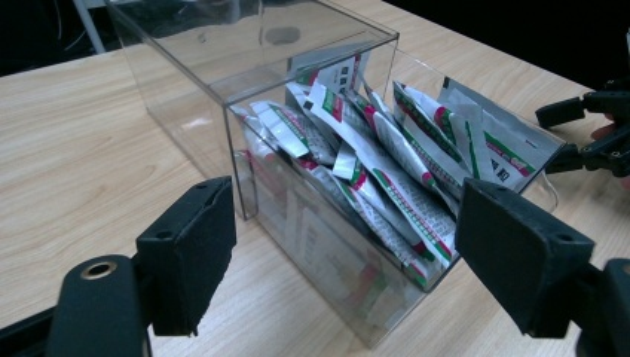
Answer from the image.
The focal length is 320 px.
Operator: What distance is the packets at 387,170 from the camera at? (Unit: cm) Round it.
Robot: Looking through the camera, the packets at 387,170 is about 18 cm away.
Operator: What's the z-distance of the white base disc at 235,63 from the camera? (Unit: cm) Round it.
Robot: This photo doesn't show any white base disc.
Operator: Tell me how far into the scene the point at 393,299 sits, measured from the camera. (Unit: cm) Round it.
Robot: The z-distance from the camera to the point at 393,299 is 15 cm.
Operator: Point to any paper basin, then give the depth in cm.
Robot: I don't see any paper basin in this image.
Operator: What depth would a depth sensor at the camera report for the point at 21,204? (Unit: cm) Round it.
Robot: The depth of the point at 21,204 is 25 cm.
